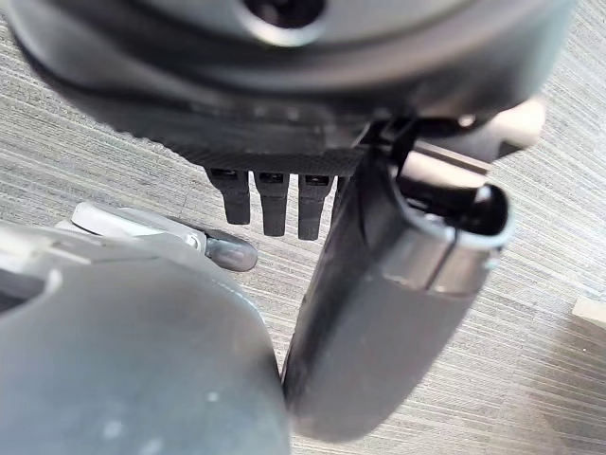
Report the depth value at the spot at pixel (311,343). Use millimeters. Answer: 77 millimeters.
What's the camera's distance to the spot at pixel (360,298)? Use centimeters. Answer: 6.2 centimeters.
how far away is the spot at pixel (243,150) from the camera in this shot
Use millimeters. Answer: 76 millimeters.
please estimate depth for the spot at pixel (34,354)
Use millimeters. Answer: 82 millimeters.
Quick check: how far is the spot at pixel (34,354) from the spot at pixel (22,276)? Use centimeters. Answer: 6.3 centimeters.
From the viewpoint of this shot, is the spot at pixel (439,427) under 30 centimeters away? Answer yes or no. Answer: No.
